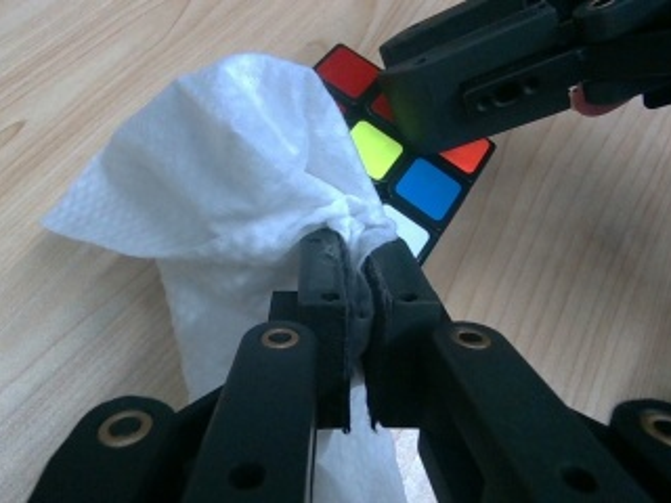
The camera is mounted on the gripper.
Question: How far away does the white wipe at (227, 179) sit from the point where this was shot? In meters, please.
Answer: 0.085 m.

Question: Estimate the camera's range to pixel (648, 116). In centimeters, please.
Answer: 23.9 cm.

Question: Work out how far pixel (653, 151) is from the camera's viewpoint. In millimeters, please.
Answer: 229 mm.

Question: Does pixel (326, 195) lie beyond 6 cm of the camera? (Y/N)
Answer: Y.

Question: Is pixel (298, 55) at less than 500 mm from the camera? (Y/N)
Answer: Y.

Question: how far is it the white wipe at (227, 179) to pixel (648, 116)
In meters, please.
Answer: 0.242 m.

